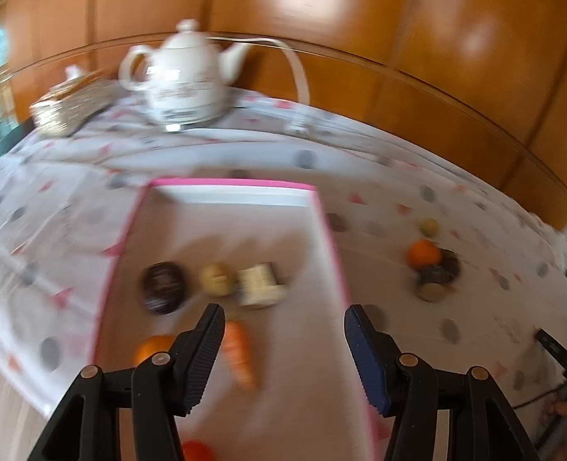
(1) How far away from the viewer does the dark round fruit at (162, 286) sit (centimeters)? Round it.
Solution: 18
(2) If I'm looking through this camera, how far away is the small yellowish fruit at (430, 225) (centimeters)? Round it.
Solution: 32
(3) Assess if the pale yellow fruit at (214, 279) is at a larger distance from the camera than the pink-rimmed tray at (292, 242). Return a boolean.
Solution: False
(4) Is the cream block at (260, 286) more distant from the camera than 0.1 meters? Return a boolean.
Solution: True
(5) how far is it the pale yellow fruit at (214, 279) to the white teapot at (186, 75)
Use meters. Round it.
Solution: 0.33
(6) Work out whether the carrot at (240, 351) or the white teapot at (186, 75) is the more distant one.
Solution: white teapot
